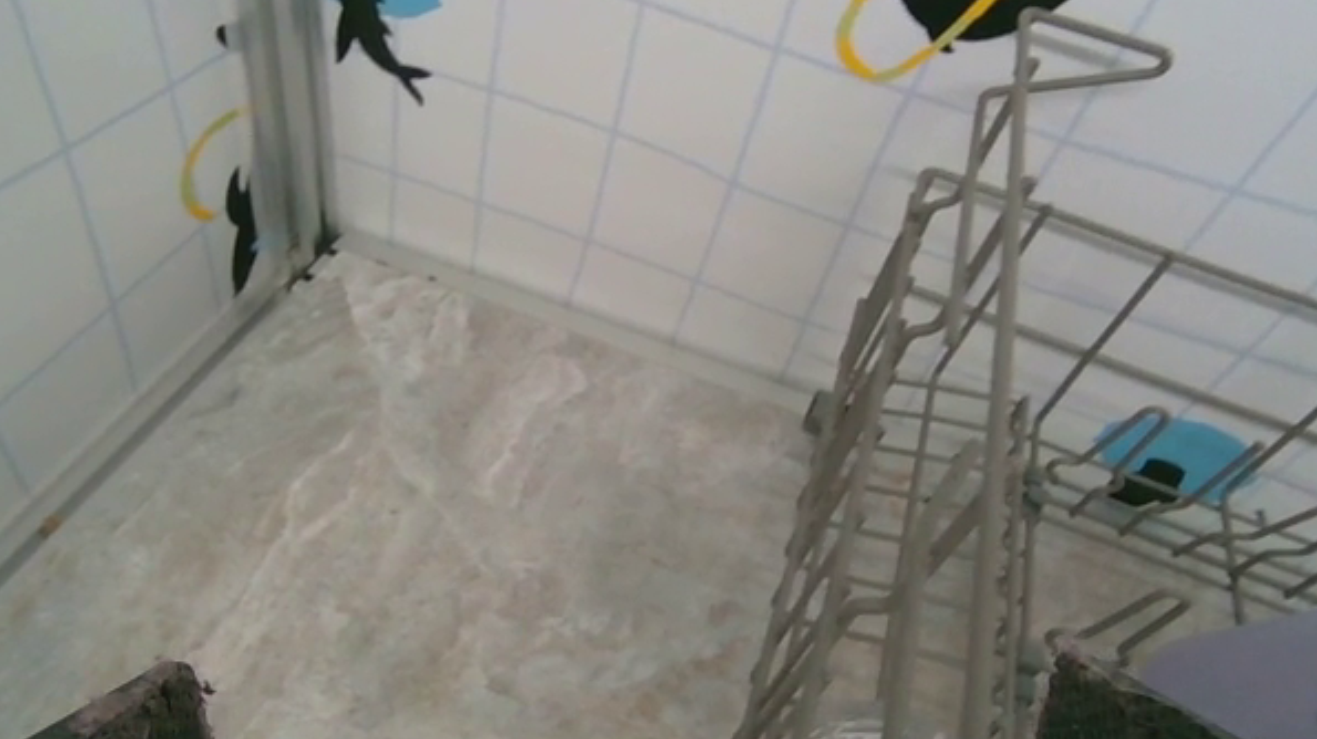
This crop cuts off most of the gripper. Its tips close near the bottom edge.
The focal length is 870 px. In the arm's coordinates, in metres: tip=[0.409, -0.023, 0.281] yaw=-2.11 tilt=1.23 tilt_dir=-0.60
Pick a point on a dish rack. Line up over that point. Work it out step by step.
Dish rack: pixel (986, 514)
Spot straight below the gripper: below the picture
Gap right in the picture ≈ 0.082 m
Gap up in the picture ≈ 0.063 m
Picture right, in the arm's axes = (cos(yaw), sin(yaw)) = (cos(-2.11), sin(-2.11)) = (-0.513, -0.858)
Picture up, in the arm's axes = (-sin(yaw), cos(yaw)) = (0.858, -0.513)
Move = gap right × picture right + gap up × picture up = 0.082 × (-0.513, -0.858) + 0.063 × (0.858, -0.513) = (0.012, -0.103) m
Target = tip + move = (0.409, -0.023) + (0.012, -0.103) = (0.421, -0.126) m
Distance to move = √(0.012² + (-0.103)²) = 0.104 m
Lined up to begin with (within 0.02 m)? 0.104 ≥ 0.02, so no
